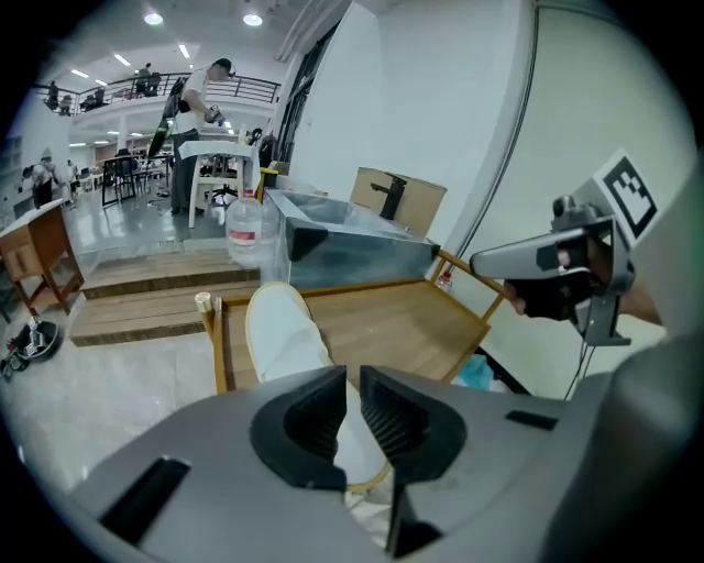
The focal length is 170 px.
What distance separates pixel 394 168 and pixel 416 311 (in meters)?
0.70

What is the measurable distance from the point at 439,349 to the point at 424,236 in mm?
446

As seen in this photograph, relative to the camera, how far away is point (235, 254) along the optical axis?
3.473ft

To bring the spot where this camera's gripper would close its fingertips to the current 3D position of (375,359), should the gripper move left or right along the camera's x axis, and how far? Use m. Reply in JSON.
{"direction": "right", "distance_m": 0.031}

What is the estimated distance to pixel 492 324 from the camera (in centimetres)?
57.8

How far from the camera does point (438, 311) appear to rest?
0.46 m

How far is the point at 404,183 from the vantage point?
0.59 m

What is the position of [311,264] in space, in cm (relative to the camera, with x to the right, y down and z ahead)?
(-7.9, -3.1, 31.2)

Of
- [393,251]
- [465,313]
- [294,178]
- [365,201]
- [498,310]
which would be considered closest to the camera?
[393,251]

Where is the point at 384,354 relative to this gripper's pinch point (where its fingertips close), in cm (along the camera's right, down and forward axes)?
(4.8, 7.9, 16.9)

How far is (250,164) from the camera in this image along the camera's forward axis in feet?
3.73

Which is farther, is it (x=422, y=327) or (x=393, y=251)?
(x=393, y=251)

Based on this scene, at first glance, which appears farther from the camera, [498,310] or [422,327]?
[498,310]

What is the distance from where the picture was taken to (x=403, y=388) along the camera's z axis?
2.76 inches

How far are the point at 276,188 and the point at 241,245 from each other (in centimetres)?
133.3

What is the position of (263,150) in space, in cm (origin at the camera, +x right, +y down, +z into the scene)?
(-223.3, -326.8, 320.3)

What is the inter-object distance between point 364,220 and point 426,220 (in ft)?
0.84

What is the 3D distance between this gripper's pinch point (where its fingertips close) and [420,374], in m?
0.22

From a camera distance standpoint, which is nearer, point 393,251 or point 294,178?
point 393,251

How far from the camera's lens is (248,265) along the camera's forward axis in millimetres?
1089

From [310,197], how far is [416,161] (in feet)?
1.61

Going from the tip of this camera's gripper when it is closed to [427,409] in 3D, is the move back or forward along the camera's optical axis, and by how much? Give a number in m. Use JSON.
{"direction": "back", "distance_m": 0.054}

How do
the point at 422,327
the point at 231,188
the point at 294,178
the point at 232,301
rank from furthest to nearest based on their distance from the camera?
the point at 231,188 > the point at 294,178 > the point at 422,327 > the point at 232,301

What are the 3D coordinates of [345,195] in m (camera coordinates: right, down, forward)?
(-0.048, -0.578, 1.045)

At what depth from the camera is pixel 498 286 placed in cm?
41.1

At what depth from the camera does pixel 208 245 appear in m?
1.08

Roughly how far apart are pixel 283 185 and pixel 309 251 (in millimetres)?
1819
